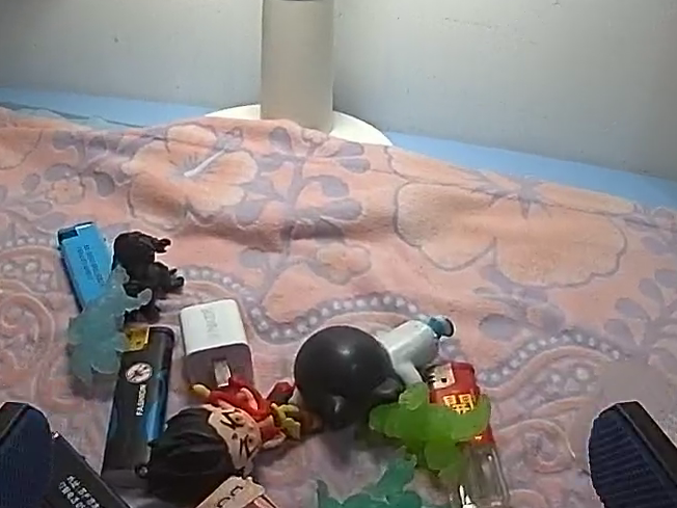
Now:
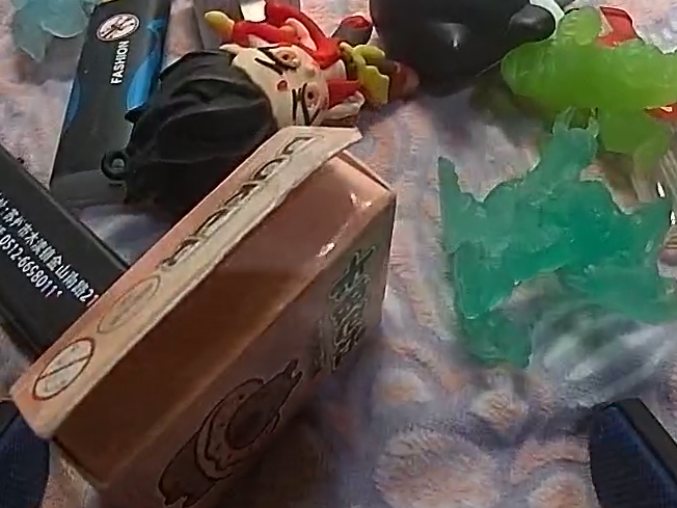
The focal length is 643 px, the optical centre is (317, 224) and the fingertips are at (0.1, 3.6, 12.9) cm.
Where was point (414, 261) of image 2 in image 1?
out of view
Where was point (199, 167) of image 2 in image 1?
[189, 479]
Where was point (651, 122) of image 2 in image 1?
[460, 450]
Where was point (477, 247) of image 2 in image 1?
out of view
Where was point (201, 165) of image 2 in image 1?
[190, 478]
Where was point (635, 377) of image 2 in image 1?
out of view
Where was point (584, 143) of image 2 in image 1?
[406, 471]
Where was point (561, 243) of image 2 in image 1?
out of view
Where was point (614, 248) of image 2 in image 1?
out of view
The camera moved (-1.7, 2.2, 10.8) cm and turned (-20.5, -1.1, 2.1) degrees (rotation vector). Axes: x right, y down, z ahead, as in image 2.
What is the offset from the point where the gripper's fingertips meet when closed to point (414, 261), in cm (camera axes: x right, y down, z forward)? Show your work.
In image 1: out of view, so can't triangulate
Depth ≈ 12.6 cm
Right of the camera = (x - centre x) * depth / focal length = (414 - 317) * 12.6 / 643 = 1.9 cm
Down from the camera = (y - centre y) * depth / focal length = (261 - 224) * 12.6 / 643 = 0.7 cm
From the fingertips = (right, down, depth) - fingertips = (1.9, 0.7, 12.6) - (0.1, 3.6, 12.9) = (1.8, -2.9, -0.3) cm
Between the fingers? no
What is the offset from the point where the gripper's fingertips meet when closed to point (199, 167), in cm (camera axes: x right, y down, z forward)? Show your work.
In image 1: (189, 479)
Lens distortion: too large to triangulate
Depth ≈ 11.8 cm
Right of the camera = (x - centre x) * depth / focal length = (199 - 317) * 11.8 / 643 = -2.2 cm
Down from the camera = (y - centre y) * depth / focal length = (167 - 224) * 11.8 / 643 = -1.0 cm
From the fingertips = (right, down, depth) - fingertips = (-2.2, -1.0, 11.8) - (0.1, 3.6, 12.9) = (-2.3, -4.6, -1.1) cm
Between the fingers? no
